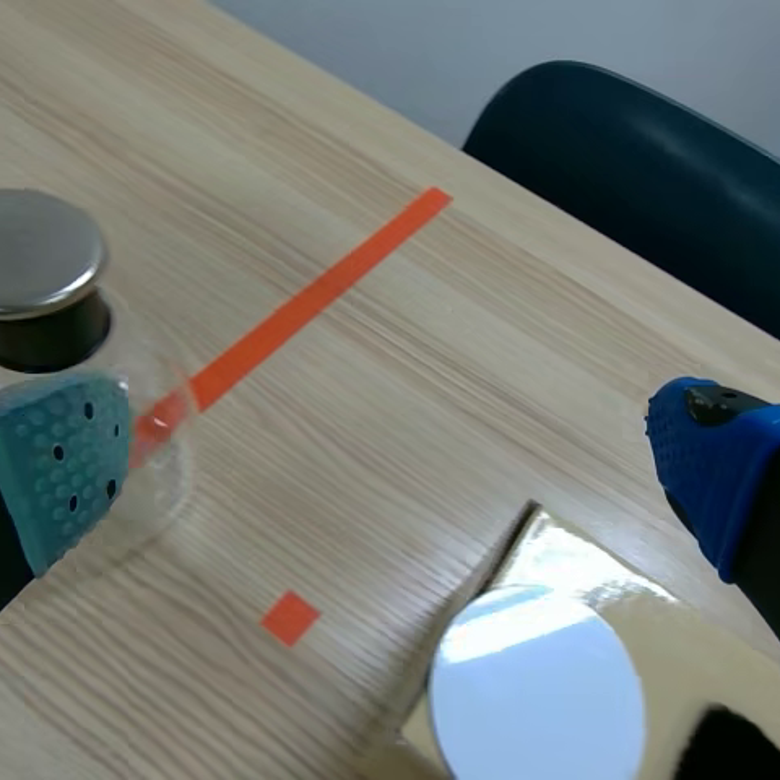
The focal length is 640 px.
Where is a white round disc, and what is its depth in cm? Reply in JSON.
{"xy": [535, 689], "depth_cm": 20.3}
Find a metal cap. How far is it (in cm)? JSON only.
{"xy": [5, 252], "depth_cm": 18.7}
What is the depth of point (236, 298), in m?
0.393
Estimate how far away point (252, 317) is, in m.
0.388
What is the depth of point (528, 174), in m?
0.563
